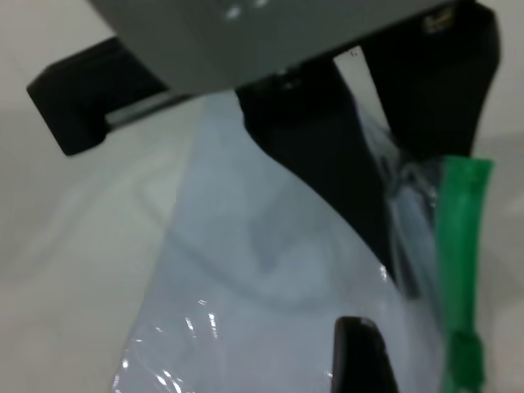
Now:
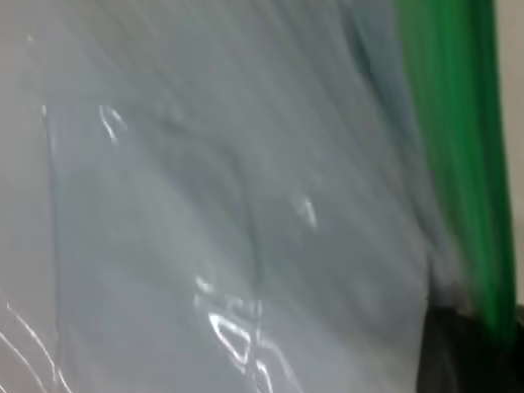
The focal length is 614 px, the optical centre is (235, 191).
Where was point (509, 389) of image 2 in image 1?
on the gripper
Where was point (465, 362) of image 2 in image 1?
on the gripper
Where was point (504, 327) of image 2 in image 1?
on the gripper
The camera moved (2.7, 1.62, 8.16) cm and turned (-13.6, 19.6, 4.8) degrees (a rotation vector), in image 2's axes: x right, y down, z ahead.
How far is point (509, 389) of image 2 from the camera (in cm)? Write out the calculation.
Match in image 1: it moves with the camera, so can't triangulate
Depth by eye ≈ 9.6 cm
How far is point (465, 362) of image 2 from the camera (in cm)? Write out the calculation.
Match in image 1: it moves with the camera, so can't triangulate
Depth by eye ≈ 10.9 cm
